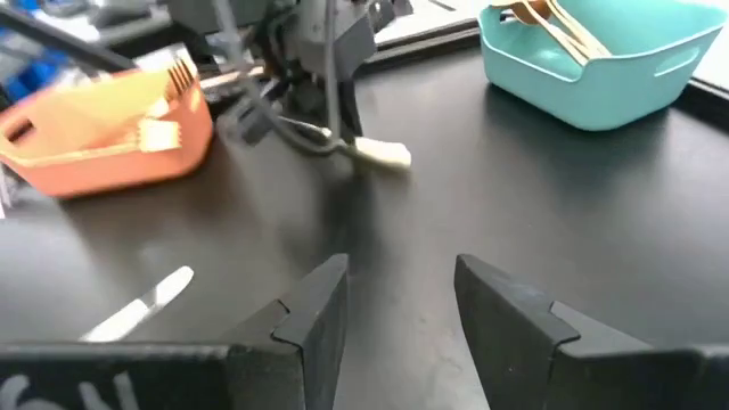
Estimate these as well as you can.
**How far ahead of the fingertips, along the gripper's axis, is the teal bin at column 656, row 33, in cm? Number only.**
31.1

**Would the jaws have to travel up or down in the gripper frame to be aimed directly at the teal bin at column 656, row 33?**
up

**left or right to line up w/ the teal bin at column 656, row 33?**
right

